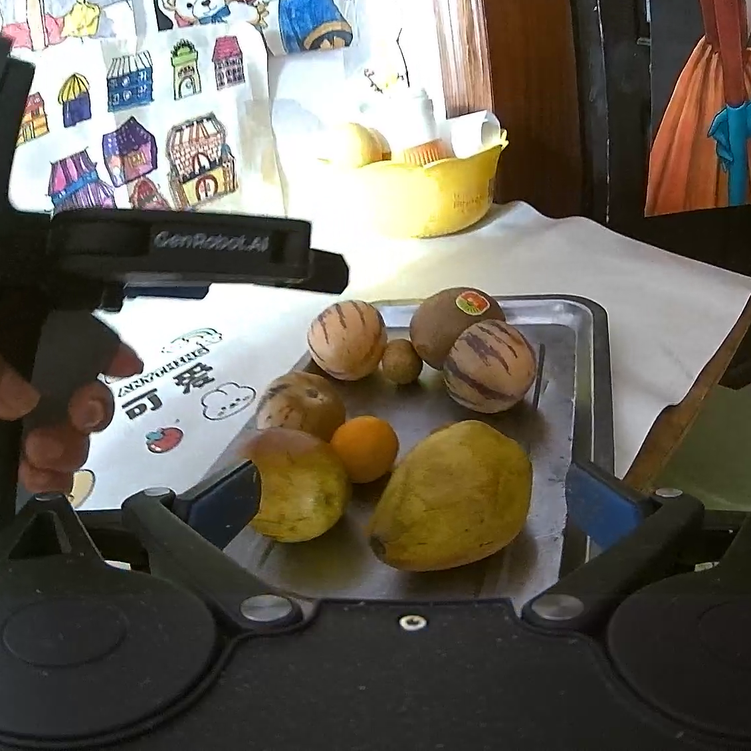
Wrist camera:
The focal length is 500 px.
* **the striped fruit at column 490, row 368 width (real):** 4.7 centimetres
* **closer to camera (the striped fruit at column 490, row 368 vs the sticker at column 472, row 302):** The striped fruit
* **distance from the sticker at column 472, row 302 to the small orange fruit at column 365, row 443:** 11.2 centimetres
